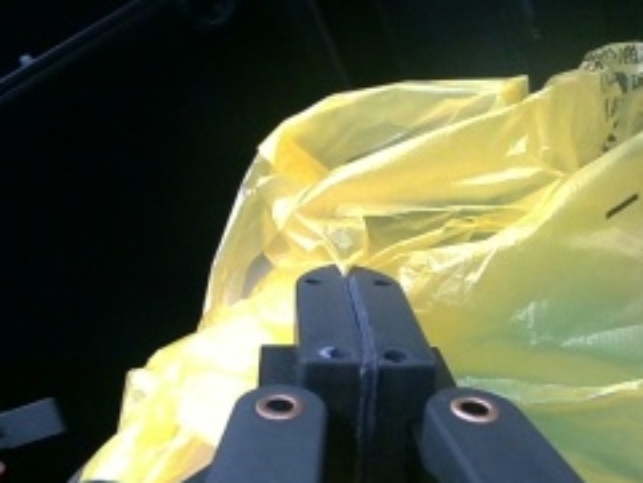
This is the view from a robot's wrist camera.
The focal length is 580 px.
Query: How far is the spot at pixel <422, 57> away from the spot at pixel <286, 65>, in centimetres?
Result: 40.7 cm
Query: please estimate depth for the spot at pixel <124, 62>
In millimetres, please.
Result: 1152 mm
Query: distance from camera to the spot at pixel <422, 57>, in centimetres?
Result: 161.7 cm
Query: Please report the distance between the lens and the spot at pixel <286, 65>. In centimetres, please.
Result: 143.7 cm
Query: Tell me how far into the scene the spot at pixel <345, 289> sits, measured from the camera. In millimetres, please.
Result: 110 mm
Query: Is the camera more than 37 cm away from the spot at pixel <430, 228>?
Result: No
